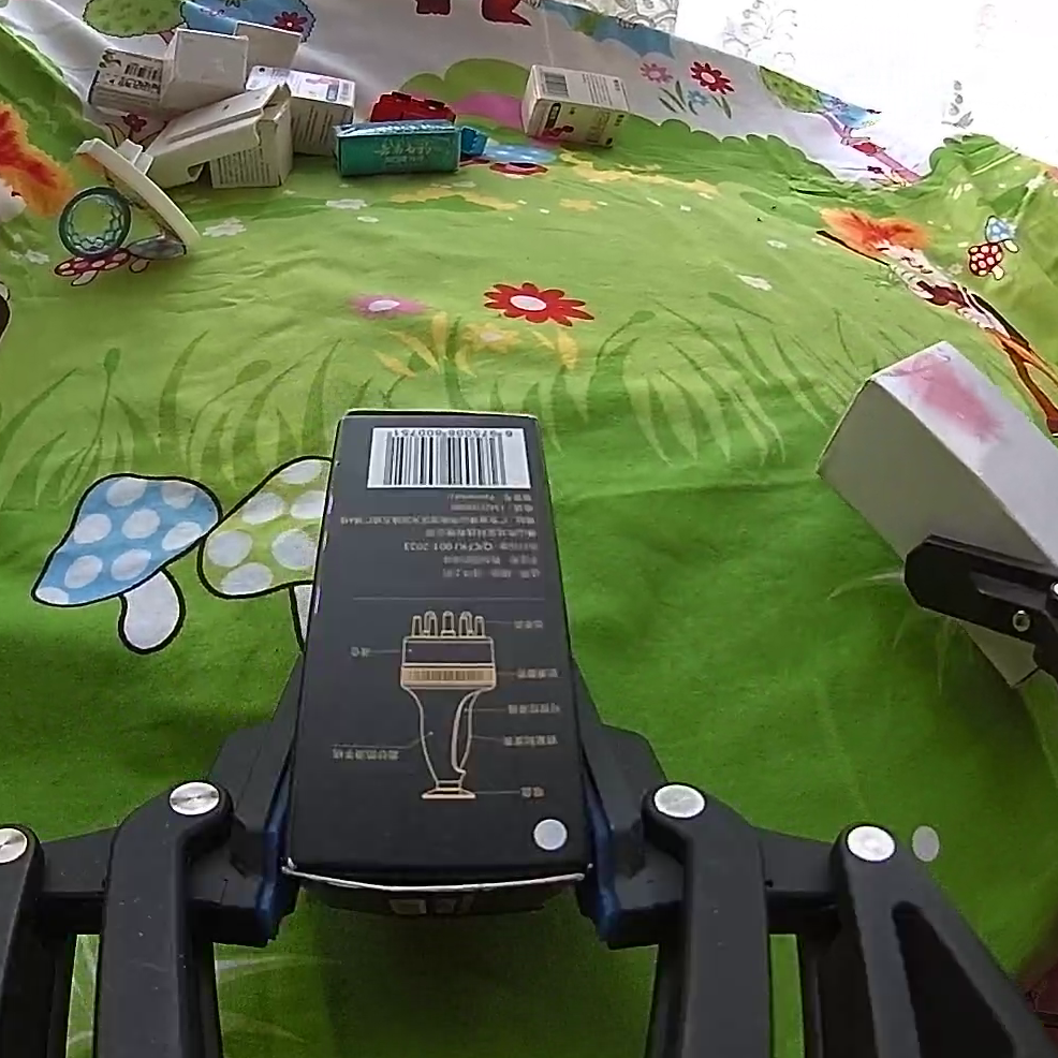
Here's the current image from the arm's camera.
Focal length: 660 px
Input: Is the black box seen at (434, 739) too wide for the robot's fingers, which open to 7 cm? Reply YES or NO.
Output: NO
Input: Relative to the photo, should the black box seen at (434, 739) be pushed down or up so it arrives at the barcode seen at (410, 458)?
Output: up
